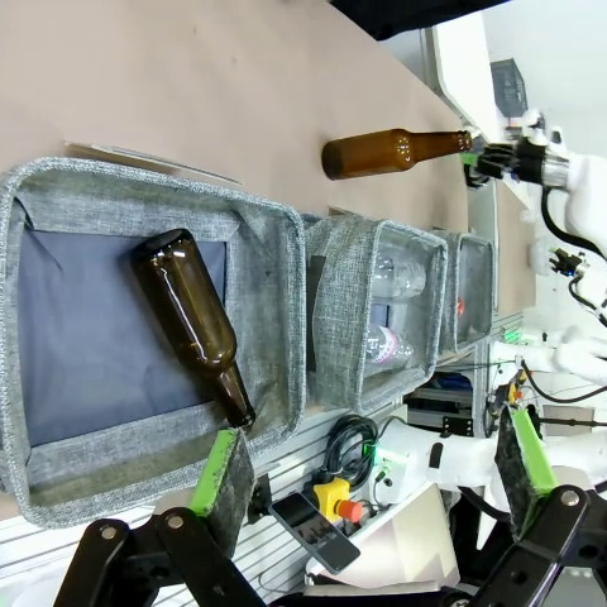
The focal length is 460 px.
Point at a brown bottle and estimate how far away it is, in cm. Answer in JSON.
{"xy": [168, 266], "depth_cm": 34.9}
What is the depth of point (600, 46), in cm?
212.2
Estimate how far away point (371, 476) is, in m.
0.973
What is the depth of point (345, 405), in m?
0.494
